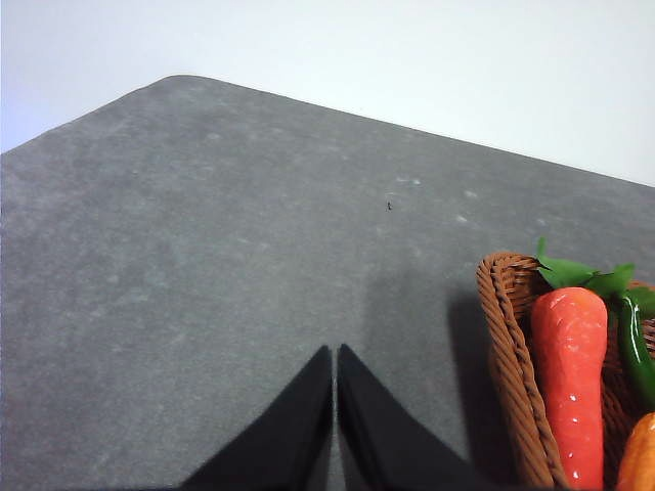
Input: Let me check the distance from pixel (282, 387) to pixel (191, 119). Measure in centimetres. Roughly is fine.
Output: ~42 centimetres
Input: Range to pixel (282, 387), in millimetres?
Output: ~268 millimetres
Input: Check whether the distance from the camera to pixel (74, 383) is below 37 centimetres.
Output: yes
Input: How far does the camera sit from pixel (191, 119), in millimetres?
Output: ~582 millimetres
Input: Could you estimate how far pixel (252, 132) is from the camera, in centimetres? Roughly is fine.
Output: ~59 centimetres
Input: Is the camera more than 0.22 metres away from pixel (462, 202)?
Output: yes
